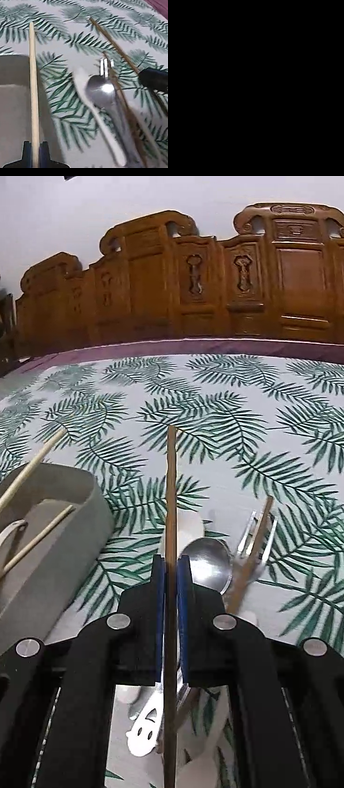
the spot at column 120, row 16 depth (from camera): 52.9 centimeters
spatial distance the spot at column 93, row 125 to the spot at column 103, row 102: 3.7 centimeters
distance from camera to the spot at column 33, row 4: 45.8 centimeters
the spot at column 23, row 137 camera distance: 21.0 centimeters
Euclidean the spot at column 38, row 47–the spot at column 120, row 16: 29.9 centimeters
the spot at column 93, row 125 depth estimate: 25.3 centimeters
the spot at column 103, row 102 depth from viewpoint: 27.2 centimeters
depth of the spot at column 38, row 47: 33.5 centimeters
